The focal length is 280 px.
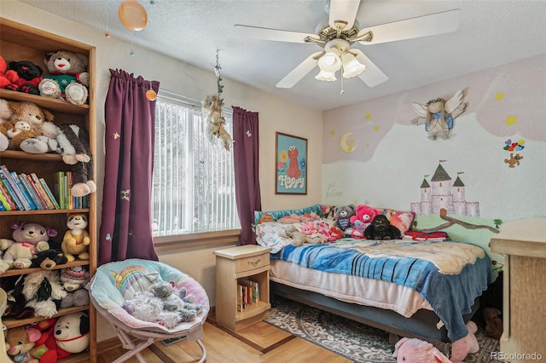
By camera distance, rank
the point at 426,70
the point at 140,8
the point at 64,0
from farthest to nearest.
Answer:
the point at 426,70 → the point at 64,0 → the point at 140,8

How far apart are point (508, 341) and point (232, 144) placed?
9.28 ft

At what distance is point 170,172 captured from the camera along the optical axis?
2646 millimetres

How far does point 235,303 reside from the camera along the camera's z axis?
2.46 m

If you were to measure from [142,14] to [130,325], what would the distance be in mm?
1682

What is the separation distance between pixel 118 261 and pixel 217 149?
1421mm

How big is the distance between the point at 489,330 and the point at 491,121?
1.97 m

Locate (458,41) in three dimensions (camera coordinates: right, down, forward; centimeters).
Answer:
(153, -116, 234)

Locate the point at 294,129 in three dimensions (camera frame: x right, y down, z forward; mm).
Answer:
(300, -711, 3912)

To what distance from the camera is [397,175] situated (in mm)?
3541

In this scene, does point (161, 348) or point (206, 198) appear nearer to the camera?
point (161, 348)

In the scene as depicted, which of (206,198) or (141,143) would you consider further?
(206,198)

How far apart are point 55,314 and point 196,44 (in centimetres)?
218

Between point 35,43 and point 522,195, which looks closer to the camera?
point 35,43

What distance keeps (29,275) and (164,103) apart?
1657 mm

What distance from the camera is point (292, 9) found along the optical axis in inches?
75.5

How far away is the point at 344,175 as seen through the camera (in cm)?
405

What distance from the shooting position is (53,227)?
1987 millimetres

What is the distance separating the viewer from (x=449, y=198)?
312cm

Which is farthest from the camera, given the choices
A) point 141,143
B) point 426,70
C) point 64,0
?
point 426,70

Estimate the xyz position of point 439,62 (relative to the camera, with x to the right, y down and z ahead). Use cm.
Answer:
(161, -115, 273)

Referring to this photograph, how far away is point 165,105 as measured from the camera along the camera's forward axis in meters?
2.66

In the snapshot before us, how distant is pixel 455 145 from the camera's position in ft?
10.2
